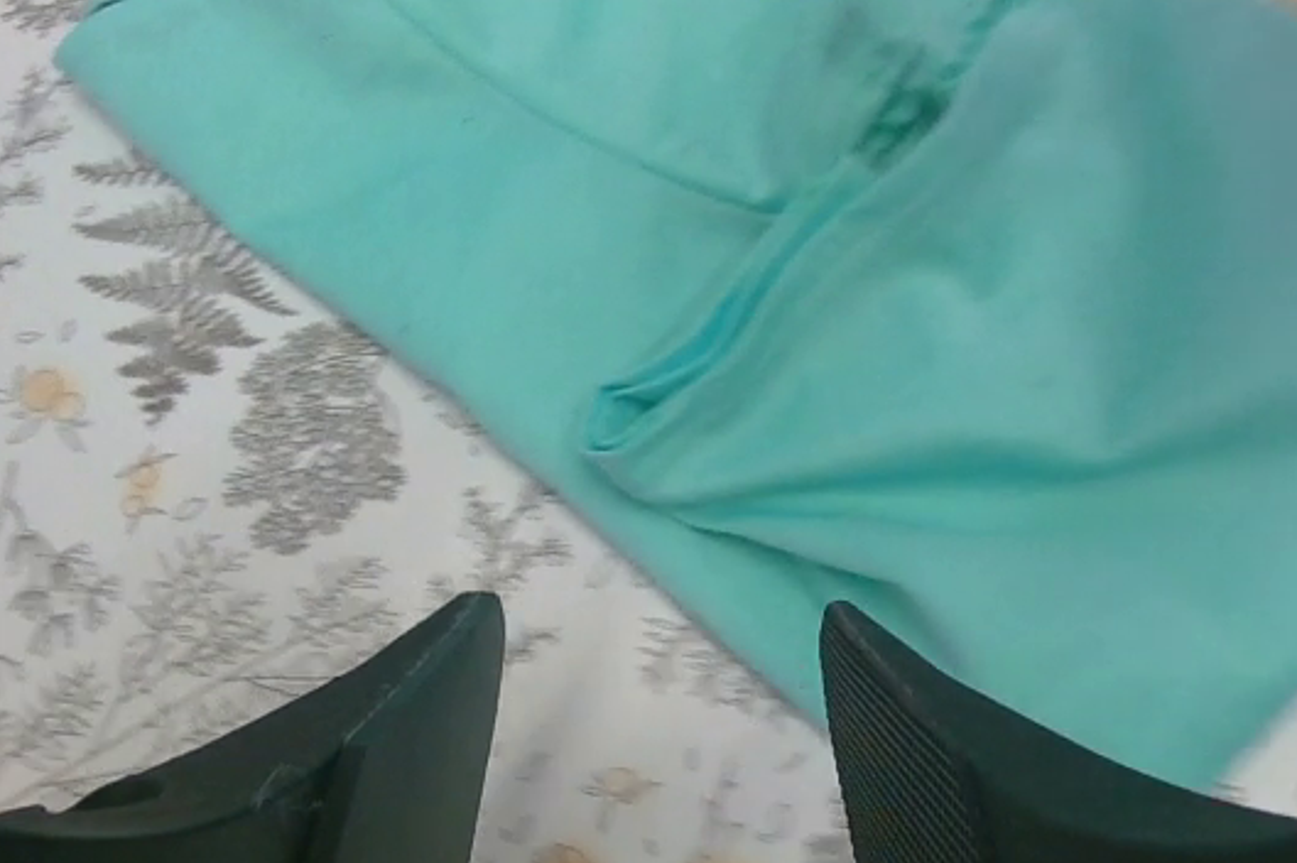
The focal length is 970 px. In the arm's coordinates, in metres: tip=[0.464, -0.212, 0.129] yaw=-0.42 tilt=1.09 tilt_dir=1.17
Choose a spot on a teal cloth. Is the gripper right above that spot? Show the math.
Teal cloth: pixel (940, 266)
Where the gripper would land: (676, 657)
Error right in the picture ~ 0.076 m
Error up in the picture ~ 0.111 m
Picture right, in the arm's axes = (cos(yaw), sin(yaw)) = (cos(-0.42), sin(-0.42)) = (0.913, -0.408)
Picture up, in the arm's axes = (-sin(yaw), cos(yaw)) = (0.408, 0.913)
Move = error right * picture right + error up * picture up = 0.076 * (0.913, -0.408) + 0.111 * (0.408, 0.913) = (0.115, 0.070) m
New position = tip + move = (0.464, -0.212) + (0.115, 0.070) = (0.579, -0.142) m
Length of the move = sqrt(0.115**2 + 0.070**2) = 0.135 m
Lined up (within 0.02 m)? 0.135 >= 0.02, so no
